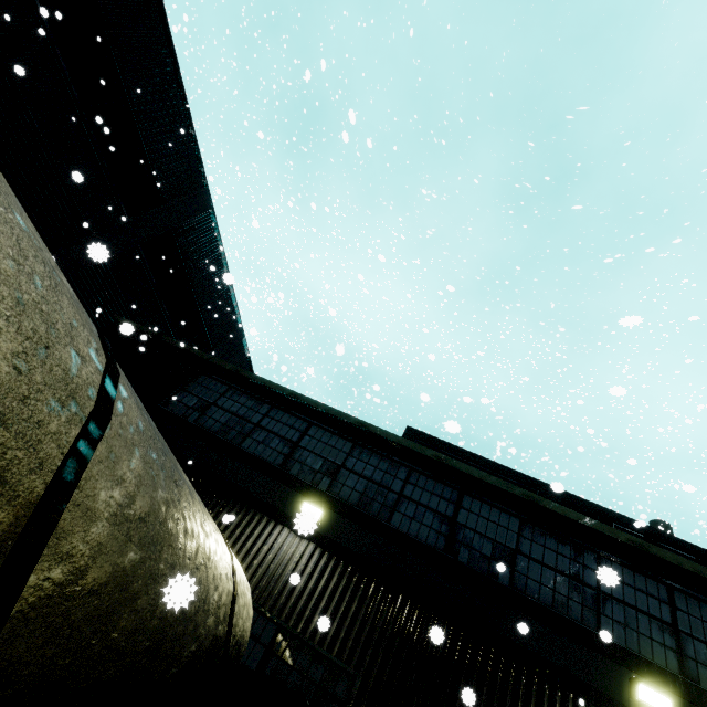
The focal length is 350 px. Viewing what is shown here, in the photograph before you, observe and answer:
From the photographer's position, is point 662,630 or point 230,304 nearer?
point 662,630

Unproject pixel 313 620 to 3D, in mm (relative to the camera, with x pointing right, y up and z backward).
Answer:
(-678, -4487, -5945)

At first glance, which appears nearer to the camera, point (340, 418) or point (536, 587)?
point (536, 587)

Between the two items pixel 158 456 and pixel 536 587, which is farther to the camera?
pixel 536 587

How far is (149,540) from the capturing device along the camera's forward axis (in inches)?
85.0

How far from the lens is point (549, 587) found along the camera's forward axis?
6.50 meters

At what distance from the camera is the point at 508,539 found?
279 inches

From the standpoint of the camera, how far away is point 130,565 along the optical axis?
6.60 feet

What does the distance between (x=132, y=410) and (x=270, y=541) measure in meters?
5.77

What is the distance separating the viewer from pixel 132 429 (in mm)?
2043

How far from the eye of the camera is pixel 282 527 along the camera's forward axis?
7020 millimetres

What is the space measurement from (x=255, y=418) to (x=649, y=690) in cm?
859

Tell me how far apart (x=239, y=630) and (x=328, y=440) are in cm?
479

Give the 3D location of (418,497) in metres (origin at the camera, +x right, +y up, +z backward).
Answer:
(1.40, -3.13, -7.67)

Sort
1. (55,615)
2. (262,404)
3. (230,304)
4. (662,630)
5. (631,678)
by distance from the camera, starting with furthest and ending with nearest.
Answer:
(230,304), (262,404), (662,630), (631,678), (55,615)

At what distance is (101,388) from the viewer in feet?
5.74

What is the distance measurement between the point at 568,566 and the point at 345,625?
14.3 feet

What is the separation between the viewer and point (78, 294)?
12.9 meters

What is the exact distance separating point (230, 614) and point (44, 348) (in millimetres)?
3521

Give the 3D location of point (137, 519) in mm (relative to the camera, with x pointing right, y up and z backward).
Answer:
(-1240, -954, -2029)

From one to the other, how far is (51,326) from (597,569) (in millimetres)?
8959

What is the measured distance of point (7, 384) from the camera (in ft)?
4.07

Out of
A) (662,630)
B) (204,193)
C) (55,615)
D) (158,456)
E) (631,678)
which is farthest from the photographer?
(204,193)
